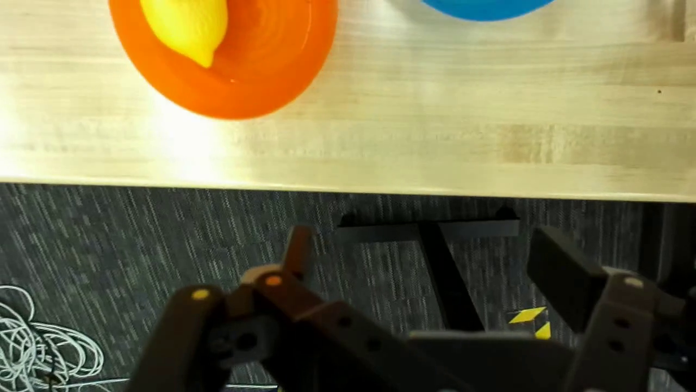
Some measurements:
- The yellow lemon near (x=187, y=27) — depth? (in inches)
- roughly 8.3in
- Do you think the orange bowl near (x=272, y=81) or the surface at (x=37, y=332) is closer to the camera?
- the orange bowl near (x=272, y=81)
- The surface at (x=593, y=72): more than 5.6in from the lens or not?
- yes
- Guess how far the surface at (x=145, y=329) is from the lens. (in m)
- roughly 1.567m
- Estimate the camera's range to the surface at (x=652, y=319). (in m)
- roughly 0.093m
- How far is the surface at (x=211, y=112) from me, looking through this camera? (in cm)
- roughly 22.5cm
